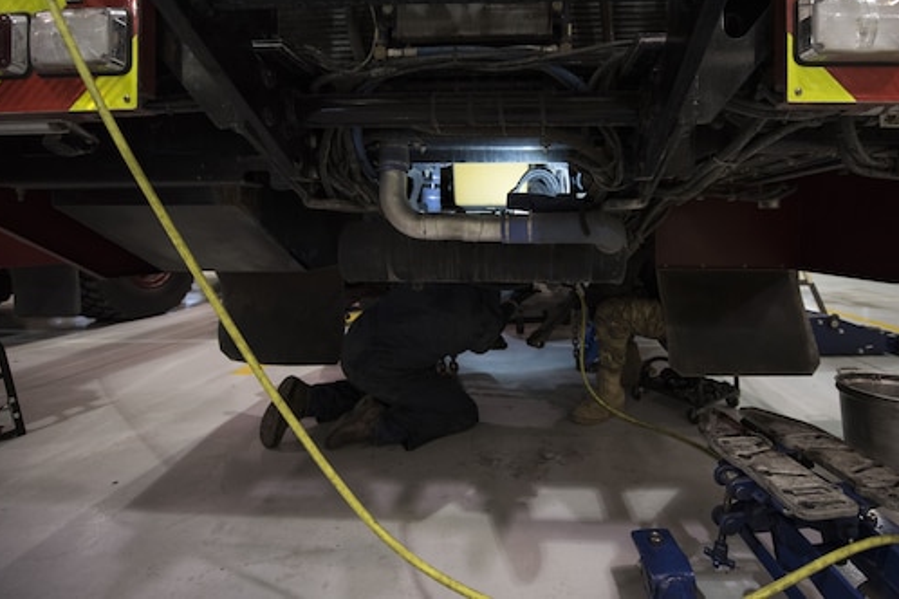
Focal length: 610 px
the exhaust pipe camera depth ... 158cm.
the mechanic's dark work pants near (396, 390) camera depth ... 223cm.
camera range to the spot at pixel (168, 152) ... 148cm.
